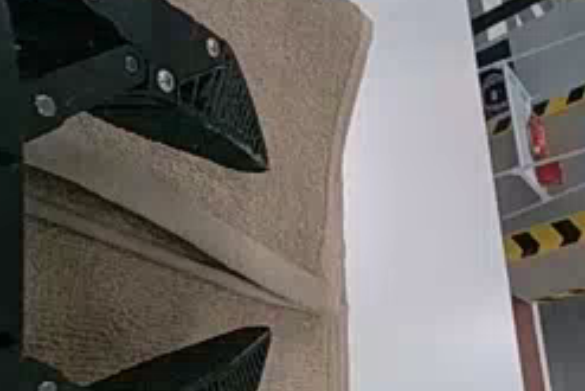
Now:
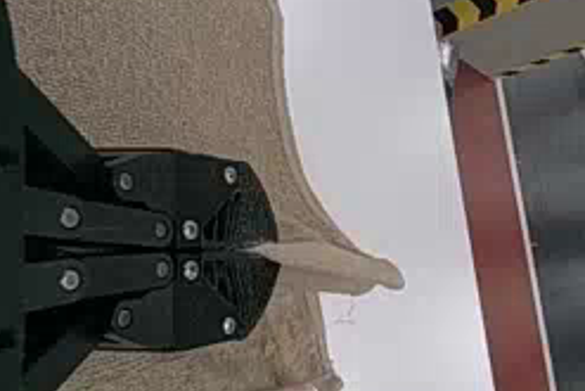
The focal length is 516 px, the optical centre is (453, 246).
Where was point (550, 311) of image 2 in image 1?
out of view
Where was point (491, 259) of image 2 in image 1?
out of view
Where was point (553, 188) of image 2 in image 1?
out of view
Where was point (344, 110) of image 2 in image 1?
out of view
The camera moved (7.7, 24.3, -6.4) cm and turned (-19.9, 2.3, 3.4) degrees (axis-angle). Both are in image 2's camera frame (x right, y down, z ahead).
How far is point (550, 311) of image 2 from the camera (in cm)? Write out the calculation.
In image 1: out of view, so can't triangulate
Depth ≈ 347.5 cm
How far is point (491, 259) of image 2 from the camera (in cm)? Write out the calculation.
In image 1: out of view, so can't triangulate
Depth ≈ 283.2 cm
